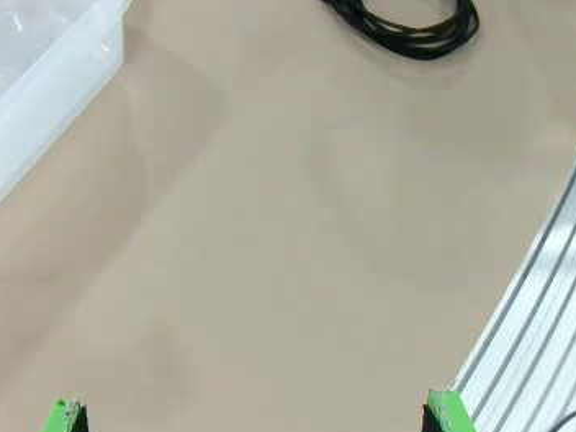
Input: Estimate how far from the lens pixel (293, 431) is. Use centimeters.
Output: approx. 41.8 cm
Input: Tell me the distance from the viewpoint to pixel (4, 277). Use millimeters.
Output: approx. 440 mm
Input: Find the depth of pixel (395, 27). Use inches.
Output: approx. 21.7 in
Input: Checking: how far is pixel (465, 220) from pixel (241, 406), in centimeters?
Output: approx. 24.2 cm
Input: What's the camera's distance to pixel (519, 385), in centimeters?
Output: approx. 59.3 cm
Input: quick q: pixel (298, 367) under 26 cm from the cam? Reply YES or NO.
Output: NO
